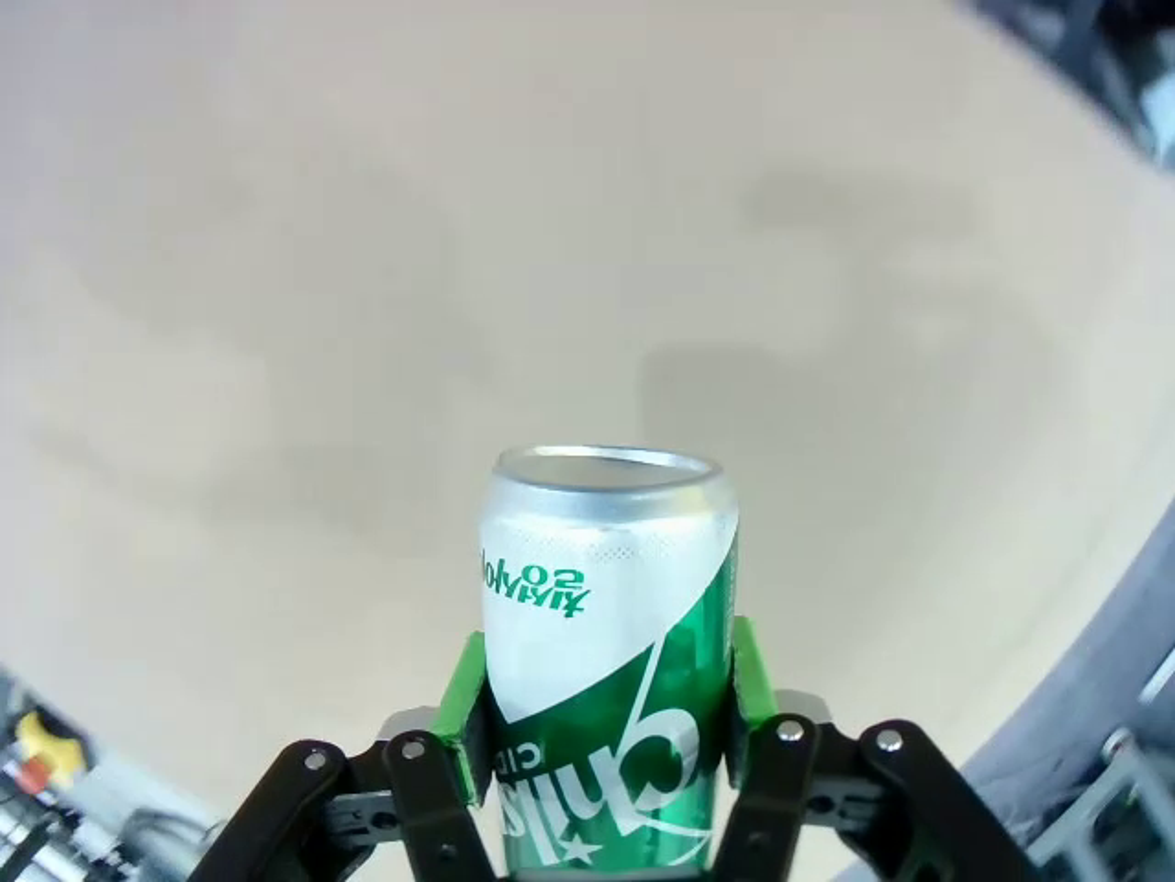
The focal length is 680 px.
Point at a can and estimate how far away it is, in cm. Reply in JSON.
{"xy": [610, 542], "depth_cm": 10.8}
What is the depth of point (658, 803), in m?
0.114
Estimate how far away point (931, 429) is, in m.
0.228
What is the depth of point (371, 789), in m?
0.100
